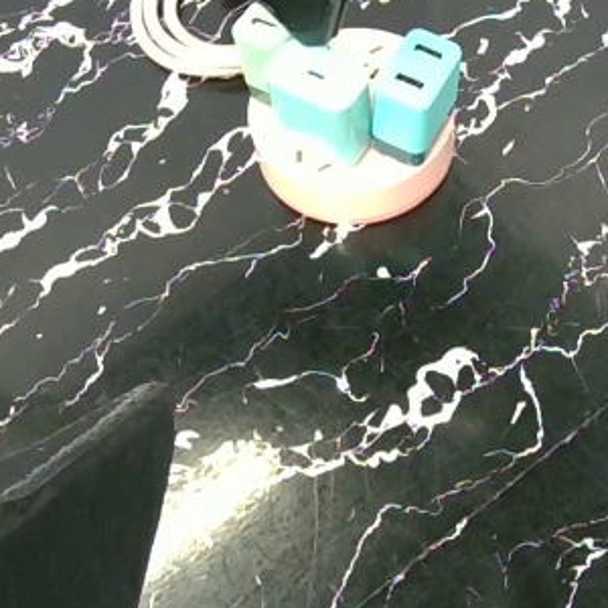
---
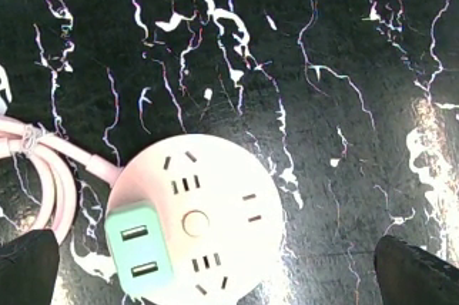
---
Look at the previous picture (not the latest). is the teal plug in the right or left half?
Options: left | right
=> right
